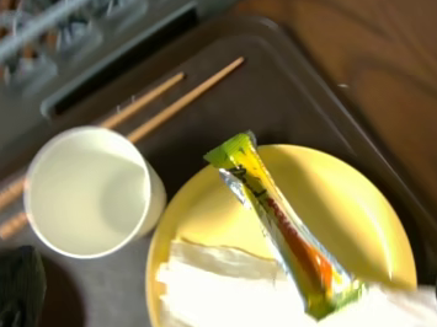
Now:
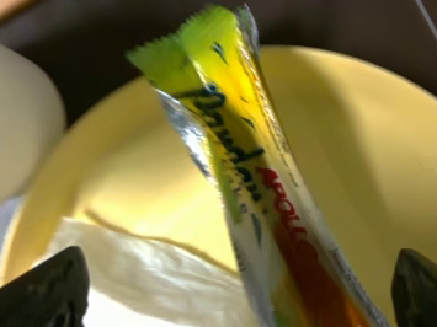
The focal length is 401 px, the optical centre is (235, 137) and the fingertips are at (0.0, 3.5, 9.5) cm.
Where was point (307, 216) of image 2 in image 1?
[289, 212]
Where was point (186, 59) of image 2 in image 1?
[226, 155]
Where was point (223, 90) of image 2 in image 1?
[245, 166]
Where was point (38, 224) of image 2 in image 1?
[161, 244]
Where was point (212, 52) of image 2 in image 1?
[238, 151]
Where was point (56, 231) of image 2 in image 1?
[170, 247]
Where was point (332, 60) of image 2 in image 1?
[291, 148]
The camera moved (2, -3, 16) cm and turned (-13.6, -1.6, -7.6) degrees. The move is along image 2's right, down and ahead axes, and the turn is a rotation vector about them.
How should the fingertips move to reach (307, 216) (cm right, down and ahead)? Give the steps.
In image 1: (289, 212)
Lens distortion: small
With the camera's turn undone = (289, 212) rotated by (13.6, 1.6, 7.6) degrees = (295, 123)
Disparity in y = 123 - 216 = -93 px
Pixels from centre = 123 - 137 = -14 px
Depth = (focal length * move down - pixels from centre * move ahead) / disparity = (401 * (-3) - (-14) * 16) / (-93) = (-1203 - (-224)) / (-93) = -979 / (-93) = 10.5 cm
Right of the camera = (x - centre x) * depth / focal length = (307 - 235) * 10.5 / 401 = 1.9 cm
Down from the camera = (y - centre y) * depth / focal length = (216 - 137) * 10.5 / 401 = 2.1 cm
Offset = (right, down, depth) - fingertips = (1.9, 2.1, 10.5) - (0.0, 3.5, 9.5) = (1.9, -1.4, 1.0) cm
Is that point where the fingertips would close? no
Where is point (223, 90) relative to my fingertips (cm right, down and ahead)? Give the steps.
In image 1: (245, 166)
Lens distortion: small
With the camera's turn undone = (245, 166) rotated by (13.6, 1.6, 7.6) degrees = (259, 72)
Disparity in x = 259 - 223 = 36 px
Pixels from centre = 259 - 235 = 24 px
Depth = (focal length * move right - pixels from centre * move ahead) / disparity = (401 * 2 - 24 * 16) / 36 = (802 - 384) / 36 = 418 / 36 = 11.6 cm
Right of the camera = (x - centre x) * depth / focal length = (223 - 235) * 11.6 / 401 = -0.3 cm
Down from the camera = (y - centre y) * depth / focal length = (90 - 137) * 11.6 / 401 = -1.4 cm
Offset = (right, down, depth) - fingertips = (-0.3, -1.4, 11.6) - (0.0, 3.5, 9.5) = (-0.3, -4.9, 2.1) cm
Is that point where the fingertips would close? no
